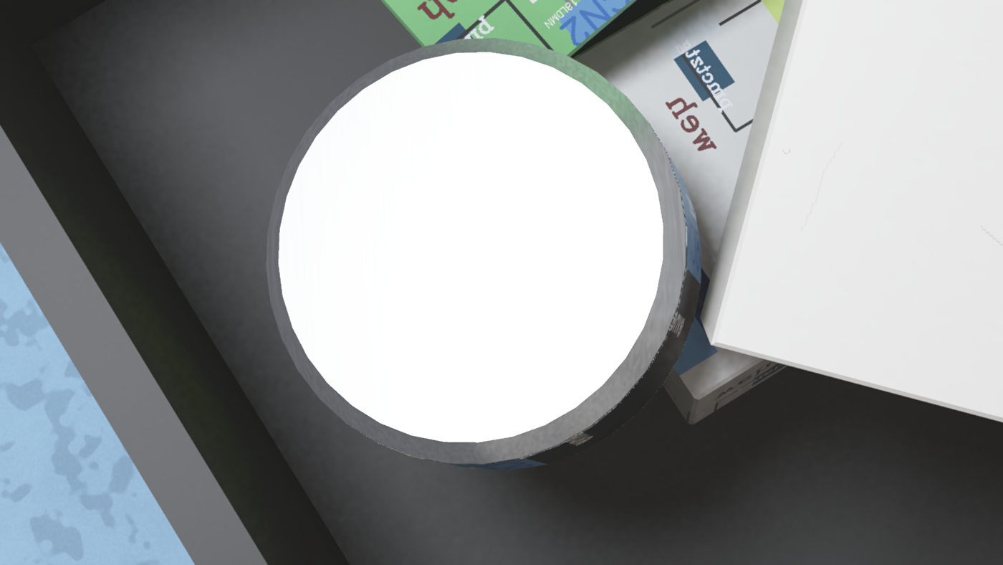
Of the two, the spot at pixel (716,477) and the spot at pixel (525,122), the farther is the spot at pixel (716,477).
Of the two, the spot at pixel (39,188) and the spot at pixel (249,7), the farther is the spot at pixel (249,7).
The can near (483,256) lies at roughly 14.9 inches from the camera.
The spot at pixel (118,407) is at a depth of 14.2 inches.
The spot at pixel (620,355) is at a depth of 14.5 inches.
Relative to the camera, the spot at pixel (88,337) sits at a depth of 14.3 inches.
The distance separating the can near (483,256) and the spot at pixel (716,477) is roughly 6.7 inches.
